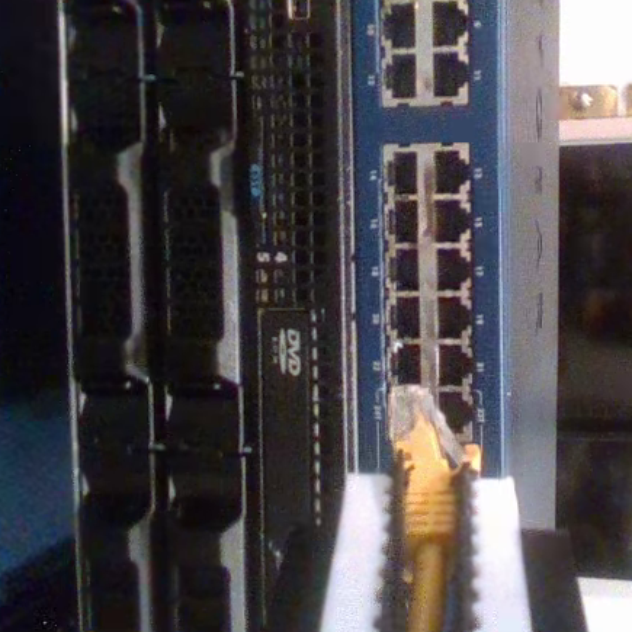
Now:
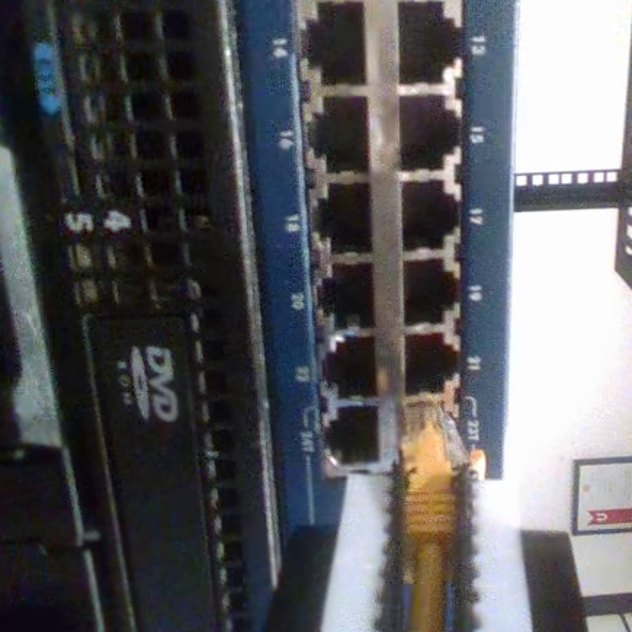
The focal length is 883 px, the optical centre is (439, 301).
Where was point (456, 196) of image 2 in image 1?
[468, 259]
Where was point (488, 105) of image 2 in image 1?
[485, 205]
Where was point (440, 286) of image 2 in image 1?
[459, 314]
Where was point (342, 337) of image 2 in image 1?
[401, 344]
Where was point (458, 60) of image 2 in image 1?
[467, 181]
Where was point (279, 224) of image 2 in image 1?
[368, 271]
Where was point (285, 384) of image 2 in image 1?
[367, 371]
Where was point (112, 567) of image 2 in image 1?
[256, 470]
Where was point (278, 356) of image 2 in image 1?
[363, 352]
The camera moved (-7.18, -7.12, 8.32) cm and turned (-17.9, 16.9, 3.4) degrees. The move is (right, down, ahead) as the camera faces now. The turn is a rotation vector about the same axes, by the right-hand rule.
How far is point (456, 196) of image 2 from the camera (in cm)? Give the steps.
Match in image 1: (468, 259)
Lens distortion: small
With the camera's turn undone = (468, 259) rotated by (17.9, -16.9, -3.4) degrees = (181, -34)
Parallax in x = 181 - 456 = -275 px
Pixels from centre = 181 - 439 = -258 px
Depth = (focal length * move right - pixels from centre * move ahead) / parallax = (883 * (-7.18) - (-258) * 8.32) / (-275) = (-6339.94 - (-2146.56)) / (-275) = -4193.38 / (-275) = 15.2 cm
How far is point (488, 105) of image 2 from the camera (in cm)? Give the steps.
Match in image 1: (485, 205)
Lens distortion: small
With the camera's turn undone = (485, 205) rotated by (17.9, -16.9, -3.4) degrees = (194, -99)
Parallax in x = 194 - 488 = -294 px
Pixels from centre = 194 - 439 = -245 px
Depth = (focal length * move right - pixels from centre * move ahead) / parallax = (883 * (-7.18) - (-245) * 8.32) / (-294) = (-6339.94 - (-2038.4)) / (-294) = -4301.54 / (-294) = 14.6 cm
